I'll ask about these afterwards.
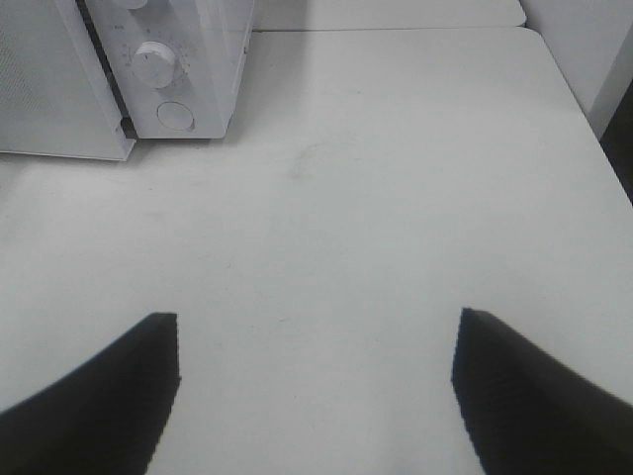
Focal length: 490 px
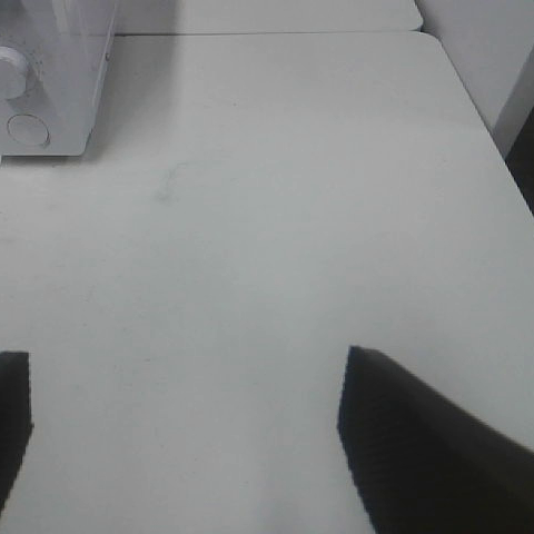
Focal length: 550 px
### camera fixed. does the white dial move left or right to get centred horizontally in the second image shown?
Right

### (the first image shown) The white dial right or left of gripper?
Left

